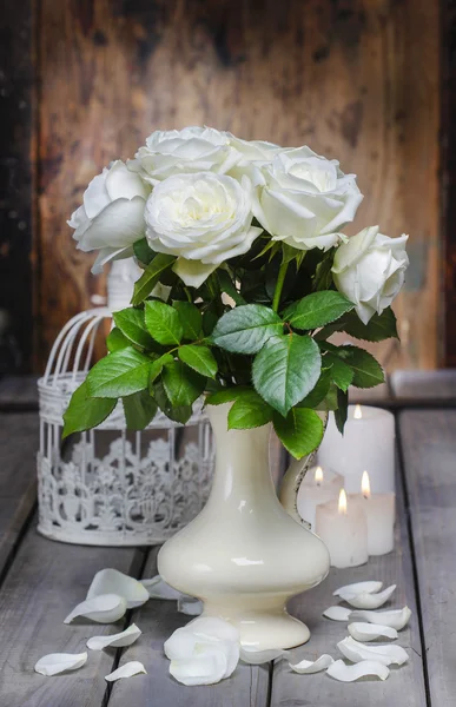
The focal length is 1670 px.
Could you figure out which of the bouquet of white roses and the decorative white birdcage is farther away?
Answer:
The decorative white birdcage.
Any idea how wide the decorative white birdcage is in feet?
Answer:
0.5 feet.
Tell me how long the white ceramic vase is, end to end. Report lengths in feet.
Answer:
0.6 feet.
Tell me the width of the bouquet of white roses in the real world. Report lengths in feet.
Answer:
0.8 feet.
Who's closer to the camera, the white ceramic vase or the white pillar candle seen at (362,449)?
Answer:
The white ceramic vase.
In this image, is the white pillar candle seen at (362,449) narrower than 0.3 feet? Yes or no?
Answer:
Yes.
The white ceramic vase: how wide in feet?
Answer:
0.4 feet.
